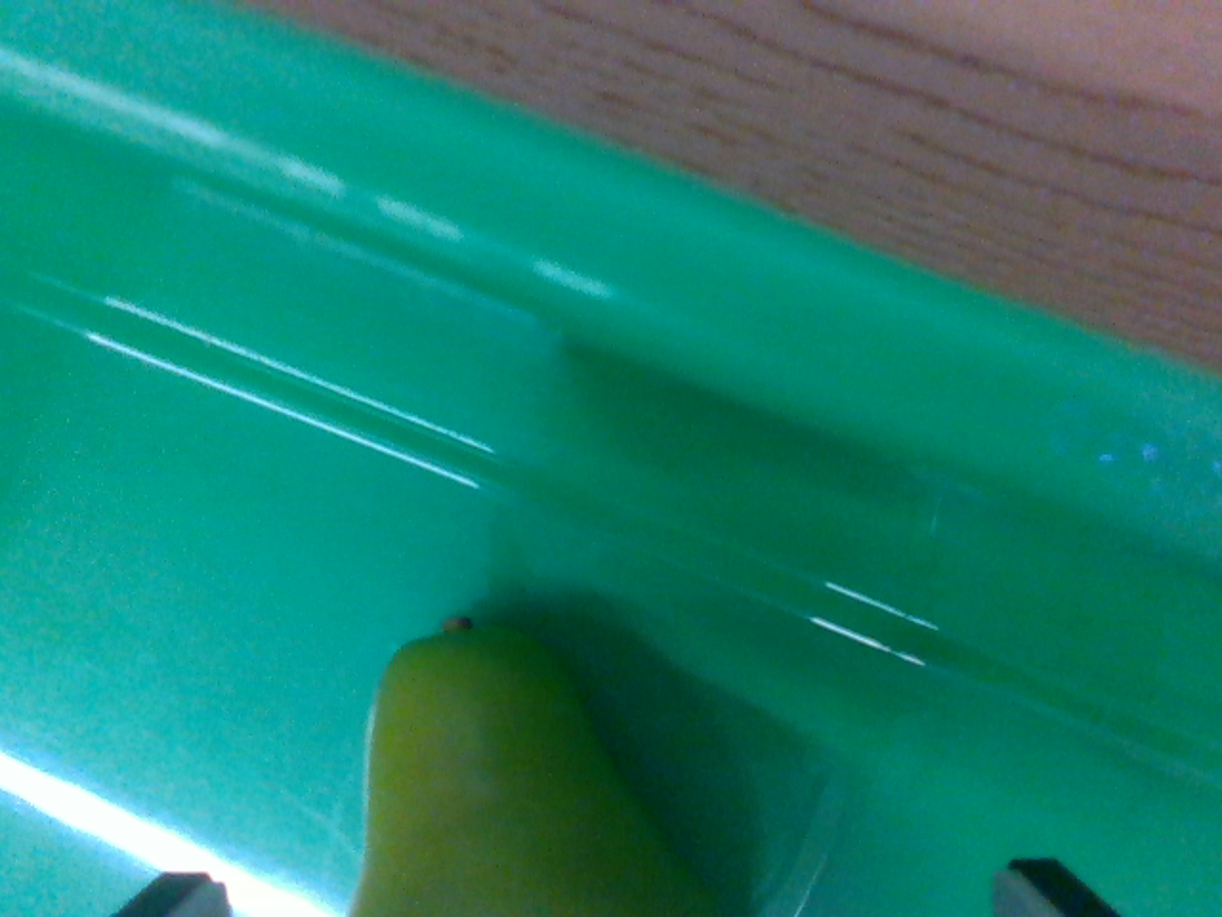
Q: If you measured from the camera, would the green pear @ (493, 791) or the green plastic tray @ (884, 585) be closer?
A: green pear
